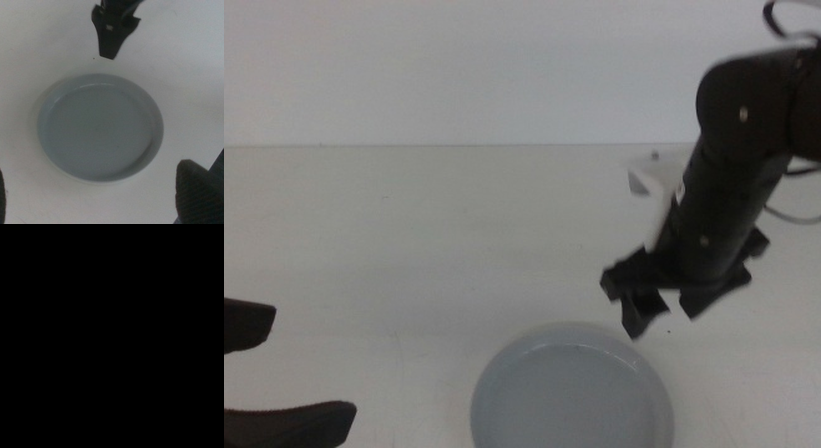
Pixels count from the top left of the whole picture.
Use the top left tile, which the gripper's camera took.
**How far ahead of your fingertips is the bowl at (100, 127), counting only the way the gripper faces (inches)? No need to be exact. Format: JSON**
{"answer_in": 12}

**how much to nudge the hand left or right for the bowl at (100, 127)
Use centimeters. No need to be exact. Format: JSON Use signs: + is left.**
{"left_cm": -2}

